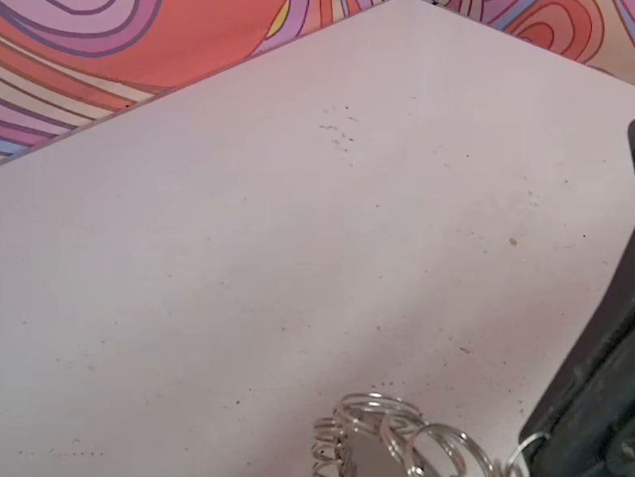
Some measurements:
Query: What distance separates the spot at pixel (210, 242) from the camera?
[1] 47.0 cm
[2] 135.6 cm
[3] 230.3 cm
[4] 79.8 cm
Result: 1
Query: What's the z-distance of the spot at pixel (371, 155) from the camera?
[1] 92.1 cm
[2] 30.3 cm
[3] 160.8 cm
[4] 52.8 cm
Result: 4
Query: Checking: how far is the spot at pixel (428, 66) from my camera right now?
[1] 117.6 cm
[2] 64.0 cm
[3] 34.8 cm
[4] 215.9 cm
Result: 2
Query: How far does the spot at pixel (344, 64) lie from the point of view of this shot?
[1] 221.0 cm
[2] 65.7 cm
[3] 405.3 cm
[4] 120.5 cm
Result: 2
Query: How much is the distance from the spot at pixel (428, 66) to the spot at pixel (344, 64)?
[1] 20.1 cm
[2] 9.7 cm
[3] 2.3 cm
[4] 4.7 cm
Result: 2
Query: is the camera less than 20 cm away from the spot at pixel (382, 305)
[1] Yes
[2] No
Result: 2
